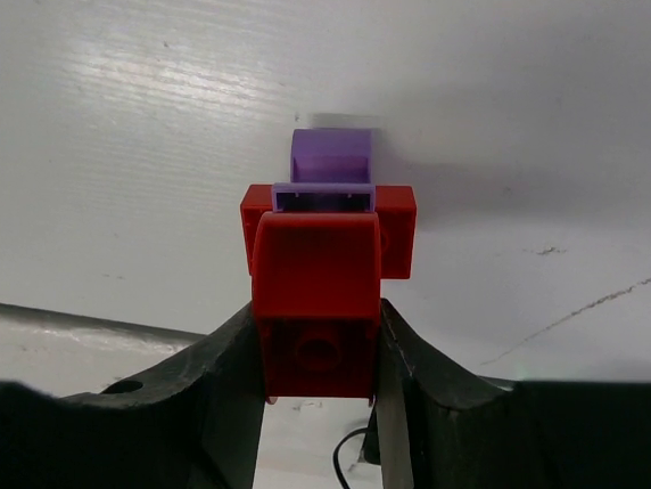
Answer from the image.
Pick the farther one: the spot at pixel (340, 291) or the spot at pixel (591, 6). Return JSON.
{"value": "spot at pixel (591, 6)"}

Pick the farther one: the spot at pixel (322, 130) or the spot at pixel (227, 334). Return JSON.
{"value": "spot at pixel (322, 130)"}

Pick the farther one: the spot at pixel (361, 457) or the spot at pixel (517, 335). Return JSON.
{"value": "spot at pixel (361, 457)"}

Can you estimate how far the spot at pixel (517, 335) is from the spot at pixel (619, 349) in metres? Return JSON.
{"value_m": 0.059}

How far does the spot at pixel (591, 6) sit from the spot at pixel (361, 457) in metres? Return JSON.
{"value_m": 0.295}

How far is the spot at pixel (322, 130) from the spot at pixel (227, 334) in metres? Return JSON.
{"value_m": 0.104}

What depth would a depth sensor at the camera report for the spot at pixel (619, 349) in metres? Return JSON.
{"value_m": 0.244}

